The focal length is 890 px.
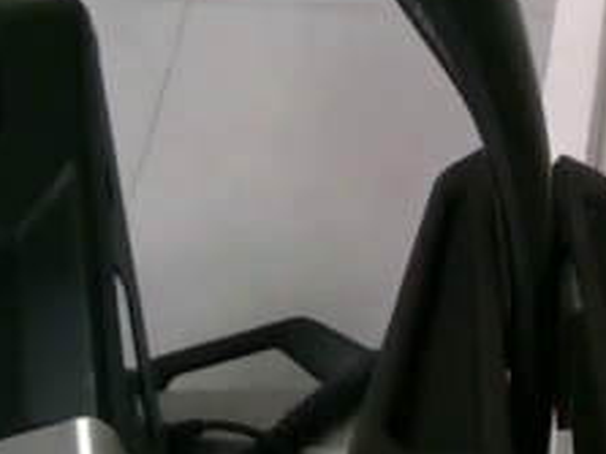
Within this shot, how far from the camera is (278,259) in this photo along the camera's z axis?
0.954m

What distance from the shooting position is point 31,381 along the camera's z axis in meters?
0.377

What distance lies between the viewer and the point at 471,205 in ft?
0.368

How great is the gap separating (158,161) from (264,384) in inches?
17.67

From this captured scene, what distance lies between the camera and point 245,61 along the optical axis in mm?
1064

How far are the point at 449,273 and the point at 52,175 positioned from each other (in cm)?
33.1

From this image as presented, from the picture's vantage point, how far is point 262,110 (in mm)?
1030

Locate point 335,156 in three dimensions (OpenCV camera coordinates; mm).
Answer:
(37, -75, 964)

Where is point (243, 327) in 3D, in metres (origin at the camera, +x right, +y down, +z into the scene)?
(-0.059, 0.105, 0.949)

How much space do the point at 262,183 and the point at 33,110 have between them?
0.577 m

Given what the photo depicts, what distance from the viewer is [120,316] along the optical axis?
396mm

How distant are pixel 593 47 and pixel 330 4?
0.770 m

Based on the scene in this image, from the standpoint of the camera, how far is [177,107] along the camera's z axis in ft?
3.560

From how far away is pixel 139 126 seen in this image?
110.3 cm

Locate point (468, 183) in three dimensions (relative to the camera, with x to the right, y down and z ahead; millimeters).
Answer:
(21, -6, 113)

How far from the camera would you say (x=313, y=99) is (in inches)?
39.41
